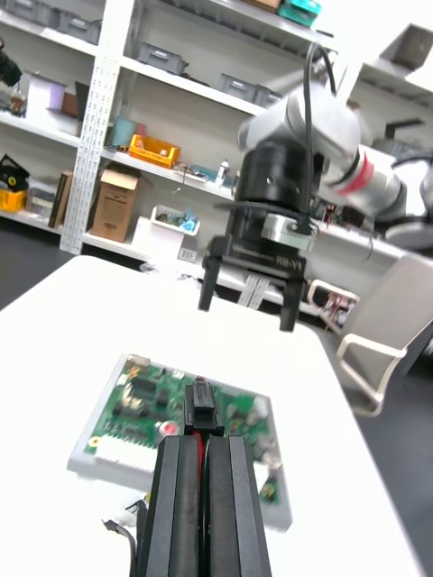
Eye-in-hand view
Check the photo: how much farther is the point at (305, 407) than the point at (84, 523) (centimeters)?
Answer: Around 32.2 centimeters.
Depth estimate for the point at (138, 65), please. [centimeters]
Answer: Around 212.5 centimeters.
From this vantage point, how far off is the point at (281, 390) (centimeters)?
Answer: Around 72.6 centimeters.
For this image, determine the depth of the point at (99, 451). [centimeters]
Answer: Around 29.4 centimeters.
